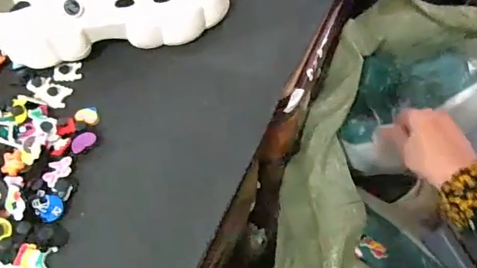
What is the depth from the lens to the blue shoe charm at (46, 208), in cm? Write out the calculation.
Edges: (32, 208), (64, 208)
Physical span parallel to the image plane ≈ 2.7 cm
Span in pixels = 64 − 32 = 32 px
Focal length ≈ 430 px
Distance from the camera = focal length × physical span / span in pixels = 430 × 2.7 / 32 = 36.3 cm
